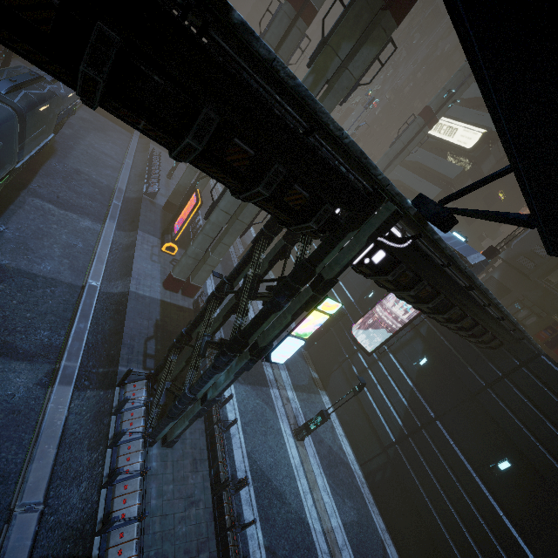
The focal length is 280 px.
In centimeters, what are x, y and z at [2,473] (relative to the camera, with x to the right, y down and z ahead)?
(-857, 603, 864)

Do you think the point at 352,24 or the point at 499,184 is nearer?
the point at 352,24

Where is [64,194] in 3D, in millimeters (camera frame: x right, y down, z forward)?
(-15430, -6041, 20031)

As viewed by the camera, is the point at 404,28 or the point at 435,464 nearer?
the point at 435,464

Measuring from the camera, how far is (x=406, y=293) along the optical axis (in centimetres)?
844

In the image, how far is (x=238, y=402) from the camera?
15164 millimetres

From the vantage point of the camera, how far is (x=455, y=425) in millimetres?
14812

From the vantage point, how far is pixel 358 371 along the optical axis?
1970 cm

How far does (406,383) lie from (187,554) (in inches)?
540

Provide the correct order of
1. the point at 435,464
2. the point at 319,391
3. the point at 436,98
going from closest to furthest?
the point at 435,464 < the point at 319,391 < the point at 436,98

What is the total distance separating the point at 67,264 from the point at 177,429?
11.7m

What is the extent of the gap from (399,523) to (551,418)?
944 cm

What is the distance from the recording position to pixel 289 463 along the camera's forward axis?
14406mm

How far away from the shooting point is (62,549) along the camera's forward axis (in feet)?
26.6

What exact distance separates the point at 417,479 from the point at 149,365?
15.3 meters

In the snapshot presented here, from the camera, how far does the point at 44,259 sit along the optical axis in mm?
15156

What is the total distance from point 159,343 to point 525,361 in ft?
60.1

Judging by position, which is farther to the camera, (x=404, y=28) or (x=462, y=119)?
(x=404, y=28)

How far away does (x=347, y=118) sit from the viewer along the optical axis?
58.7m

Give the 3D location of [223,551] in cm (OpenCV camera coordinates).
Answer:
(-191, 938, 960)

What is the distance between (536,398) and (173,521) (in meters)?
16.0

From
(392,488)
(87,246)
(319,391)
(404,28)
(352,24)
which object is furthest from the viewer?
(404,28)

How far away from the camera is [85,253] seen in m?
17.4
